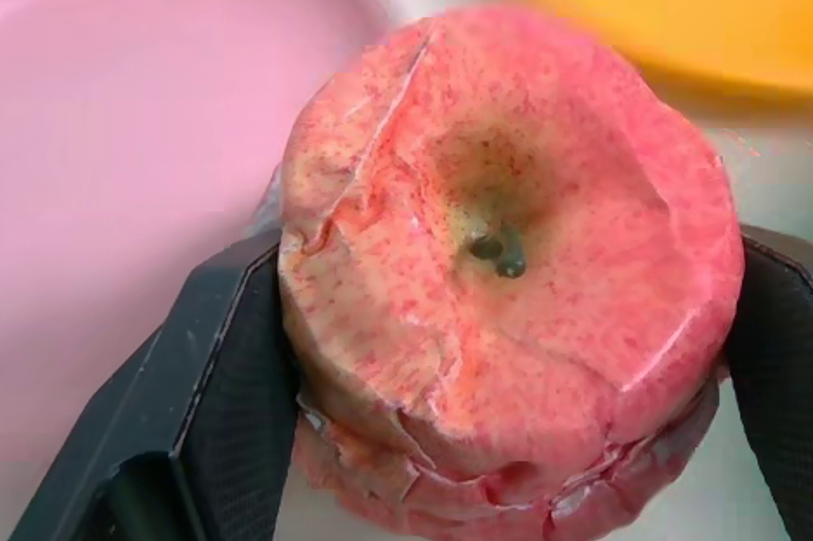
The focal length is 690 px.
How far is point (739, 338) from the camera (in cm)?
8.4
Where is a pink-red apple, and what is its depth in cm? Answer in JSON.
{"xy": [512, 245], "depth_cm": 8.9}
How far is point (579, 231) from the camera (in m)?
0.083
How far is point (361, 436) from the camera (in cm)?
7.7
